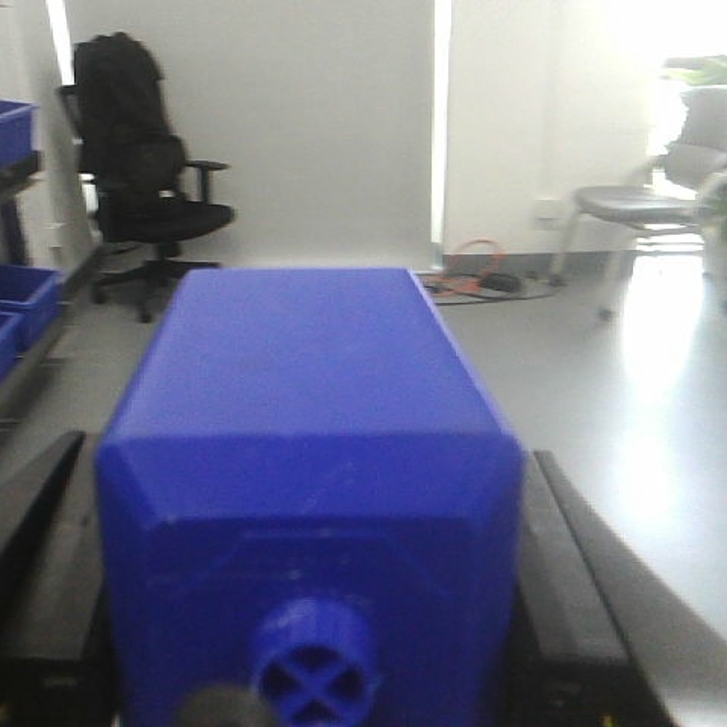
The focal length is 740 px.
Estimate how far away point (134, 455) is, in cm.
7.6
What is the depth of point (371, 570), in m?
0.07
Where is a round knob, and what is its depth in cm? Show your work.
Location: (308, 682)
Edges: (253, 662), (374, 662)
Apparent span = 374 - 253 = 121 px
Actual span: about 1.2 cm
Depth = focal length * actual span / apparent span = 740 * 1.2 / 121 = 7.3 cm
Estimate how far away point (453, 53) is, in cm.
305.9
